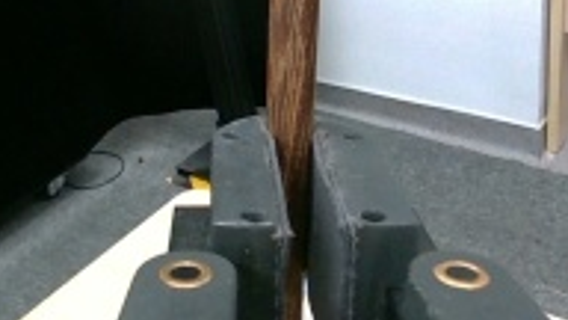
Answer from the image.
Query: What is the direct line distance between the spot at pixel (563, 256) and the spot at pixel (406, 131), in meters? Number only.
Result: 0.57
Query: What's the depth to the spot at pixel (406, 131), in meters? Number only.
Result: 1.77
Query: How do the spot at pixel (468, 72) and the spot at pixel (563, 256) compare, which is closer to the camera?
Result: spot at pixel (563, 256)
